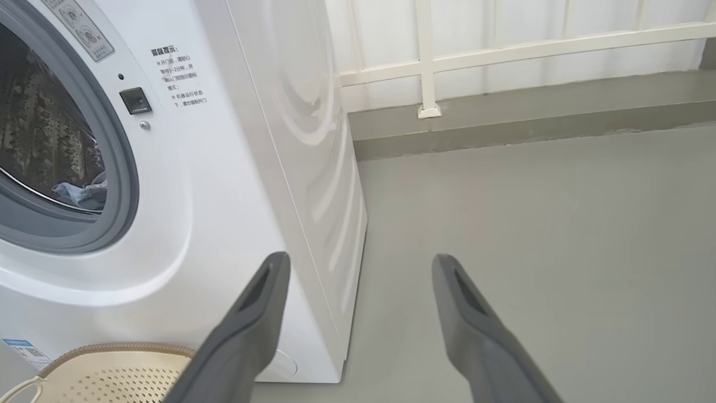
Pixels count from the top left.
[request] Tell me the distance from the camera to point (216, 190). Tell me briefly.
[reply] 33 centimeters.
[request] I'd like the distance from the camera to point (111, 45). Tell me briefly.
[reply] 28 centimeters from the camera.
[request] Check which of point (228, 84) and point (665, 316) is farther from the camera. Answer in a sentence.
[reply] Point (665, 316), it's more distant.
[request] If you stretched a string from point (111, 45) straight to point (130, 206), how long would it be? Tell me briefly.
[reply] Around 18 centimeters.
[request] Which is more close to camera, point (417, 297) or point (598, 148)? Tell me briefly.
[reply] Going with point (417, 297).
[request] what is distance of point (130, 206) to the camera
Answer in a sentence.
[reply] That's 38 centimeters.
